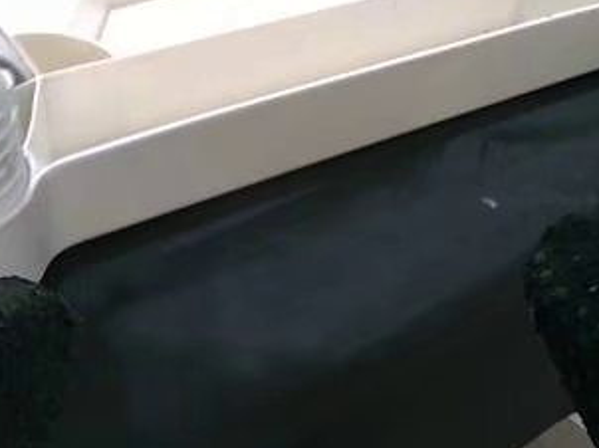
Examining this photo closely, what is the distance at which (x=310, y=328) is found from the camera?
10.59 inches

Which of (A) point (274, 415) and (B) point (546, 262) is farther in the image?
(A) point (274, 415)

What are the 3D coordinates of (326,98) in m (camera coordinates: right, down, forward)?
(0.010, -0.048, 0.313)

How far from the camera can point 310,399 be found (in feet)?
0.850

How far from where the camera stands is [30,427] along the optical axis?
0.286 feet

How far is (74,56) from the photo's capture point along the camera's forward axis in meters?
0.324

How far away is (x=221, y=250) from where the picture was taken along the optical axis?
0.291m

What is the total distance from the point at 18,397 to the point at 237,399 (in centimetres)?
16.9

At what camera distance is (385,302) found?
0.280m

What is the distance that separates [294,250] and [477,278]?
0.217 ft

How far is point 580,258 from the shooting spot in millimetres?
95

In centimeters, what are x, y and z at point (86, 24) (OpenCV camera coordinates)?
(-10.0, -9.3, 37.5)

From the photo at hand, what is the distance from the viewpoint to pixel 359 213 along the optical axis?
0.310 m

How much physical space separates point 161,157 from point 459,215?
11.5cm

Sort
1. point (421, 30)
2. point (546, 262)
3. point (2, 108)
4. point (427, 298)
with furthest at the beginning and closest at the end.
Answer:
1. point (421, 30)
2. point (427, 298)
3. point (2, 108)
4. point (546, 262)

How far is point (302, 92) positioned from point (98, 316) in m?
0.112

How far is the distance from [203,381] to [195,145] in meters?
0.087

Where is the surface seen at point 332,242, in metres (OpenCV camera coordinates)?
(0.012, 0.007, 0.298)

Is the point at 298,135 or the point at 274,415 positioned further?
the point at 298,135

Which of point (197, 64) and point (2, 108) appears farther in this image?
point (197, 64)

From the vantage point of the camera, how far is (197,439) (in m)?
0.240

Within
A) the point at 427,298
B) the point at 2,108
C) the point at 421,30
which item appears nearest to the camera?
the point at 2,108

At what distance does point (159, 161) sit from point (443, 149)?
125 mm
